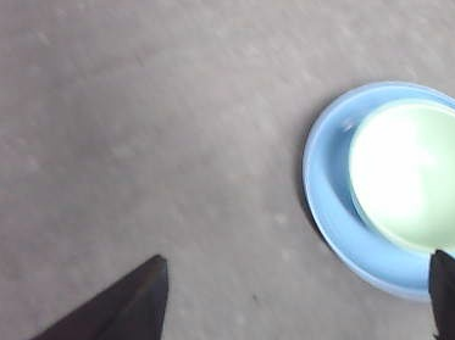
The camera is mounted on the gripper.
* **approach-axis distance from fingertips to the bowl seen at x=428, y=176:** 36.8 centimetres.
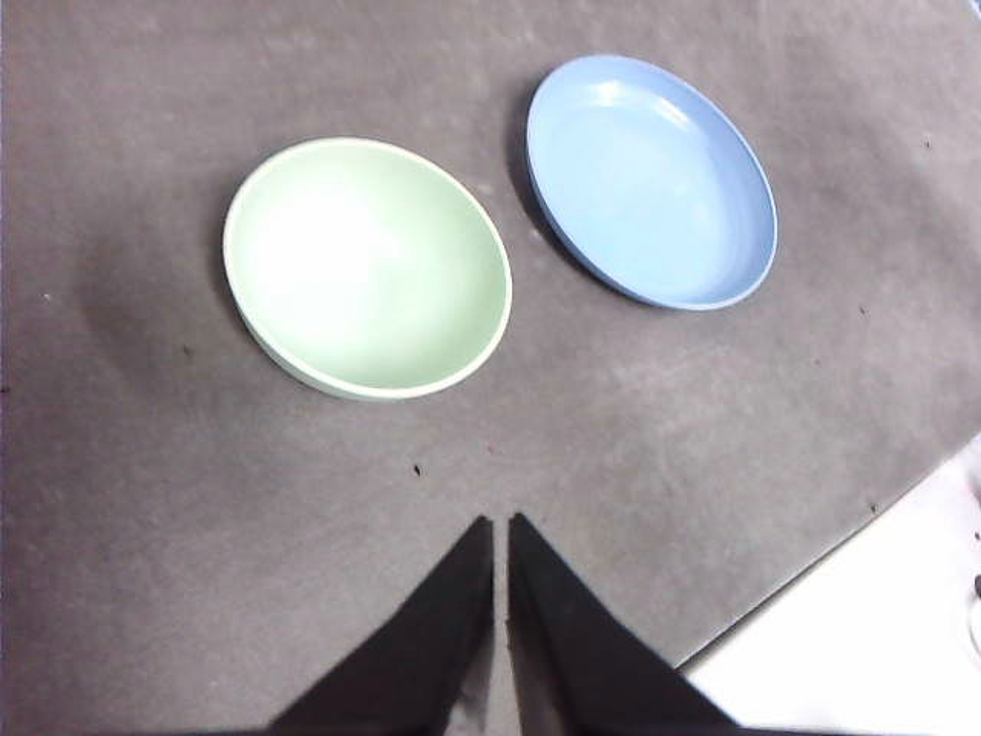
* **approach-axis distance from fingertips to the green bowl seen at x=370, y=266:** 26.7 centimetres.
